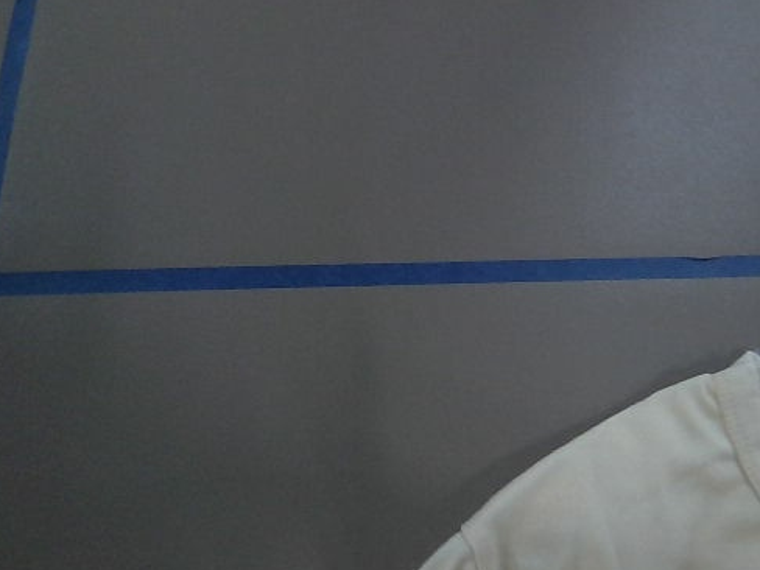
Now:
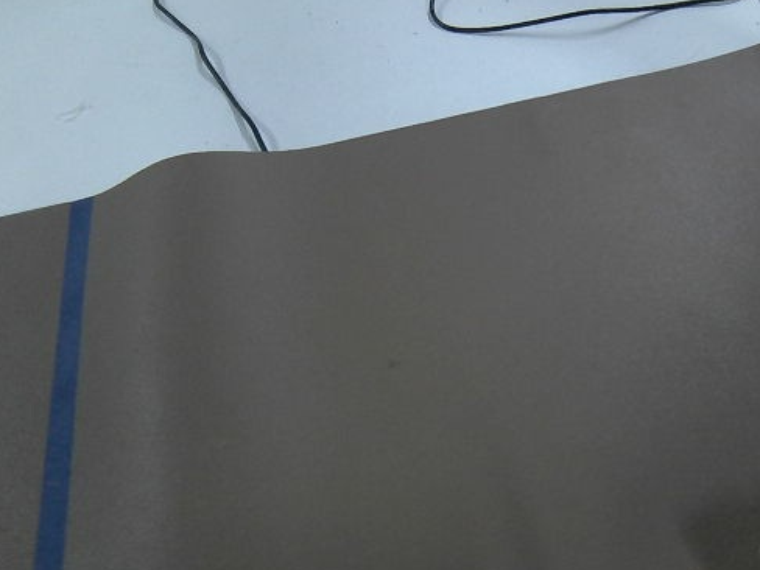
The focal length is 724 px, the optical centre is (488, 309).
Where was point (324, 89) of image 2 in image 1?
out of view
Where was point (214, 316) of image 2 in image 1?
out of view
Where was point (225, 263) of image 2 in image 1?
out of view
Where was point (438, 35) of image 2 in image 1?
out of view
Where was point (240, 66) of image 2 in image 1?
out of view
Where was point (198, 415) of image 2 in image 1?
out of view
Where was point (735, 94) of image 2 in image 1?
out of view
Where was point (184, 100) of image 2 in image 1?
out of view
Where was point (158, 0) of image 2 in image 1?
out of view
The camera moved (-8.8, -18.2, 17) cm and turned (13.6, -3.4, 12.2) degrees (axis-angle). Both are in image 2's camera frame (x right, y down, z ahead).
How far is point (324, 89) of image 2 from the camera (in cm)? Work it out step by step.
In image 1: out of view, so can't triangulate
Depth: about 50.1 cm
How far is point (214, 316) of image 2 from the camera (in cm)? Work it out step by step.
In image 1: out of view, so can't triangulate
Depth: about 27.8 cm
